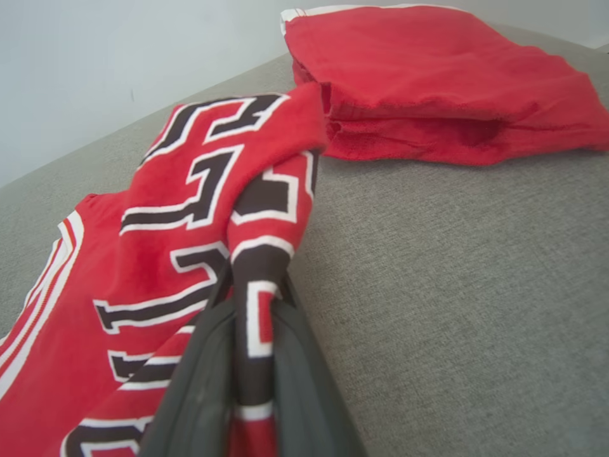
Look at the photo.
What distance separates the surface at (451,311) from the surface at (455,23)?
18.0 cm
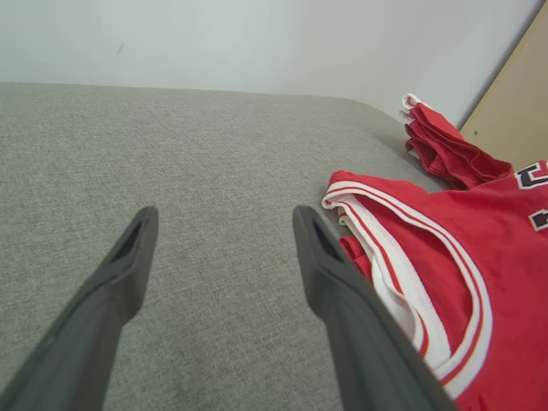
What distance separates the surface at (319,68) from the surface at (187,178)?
54.5 cm
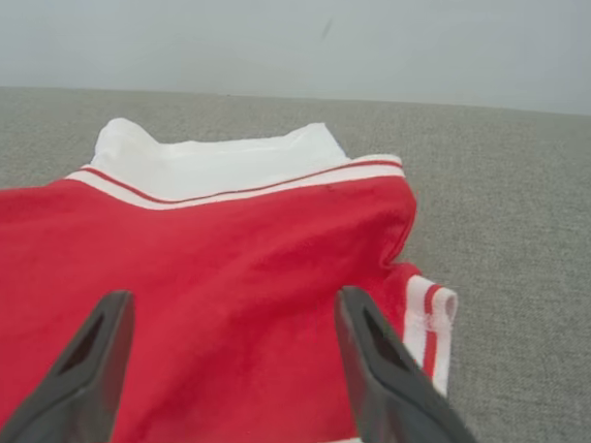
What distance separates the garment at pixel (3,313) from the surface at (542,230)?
22.0 cm
